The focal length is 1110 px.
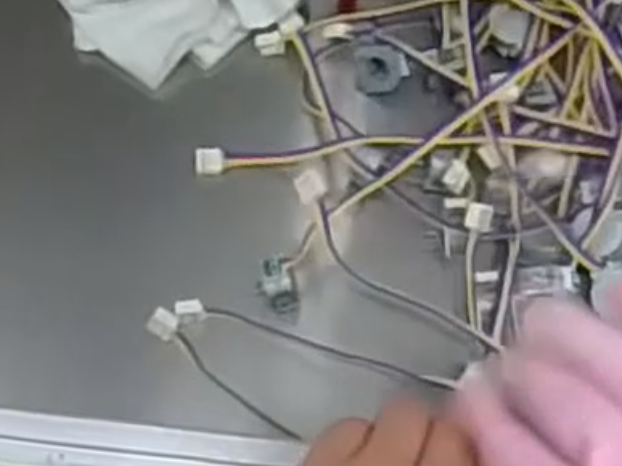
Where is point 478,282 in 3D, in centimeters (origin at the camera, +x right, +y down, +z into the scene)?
(7.7, 2.3, 51.9)

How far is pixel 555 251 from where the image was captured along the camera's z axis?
0.53 meters

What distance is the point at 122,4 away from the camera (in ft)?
1.86

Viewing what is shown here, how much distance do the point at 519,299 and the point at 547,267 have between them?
0.02m

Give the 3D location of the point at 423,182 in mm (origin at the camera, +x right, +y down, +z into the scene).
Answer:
(54, -25, 540)

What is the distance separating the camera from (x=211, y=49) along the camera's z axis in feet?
1.86

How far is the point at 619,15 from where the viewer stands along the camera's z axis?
55.1cm

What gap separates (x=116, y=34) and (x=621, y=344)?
34.1 centimetres

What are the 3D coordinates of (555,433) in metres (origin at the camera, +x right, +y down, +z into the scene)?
(0.066, 0.054, 0.305)

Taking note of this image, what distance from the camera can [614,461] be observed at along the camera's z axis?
0.941 ft

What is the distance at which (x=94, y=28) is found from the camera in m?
0.56

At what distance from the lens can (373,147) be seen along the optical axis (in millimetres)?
539

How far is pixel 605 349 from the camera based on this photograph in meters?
0.31

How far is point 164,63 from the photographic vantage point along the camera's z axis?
0.56 m
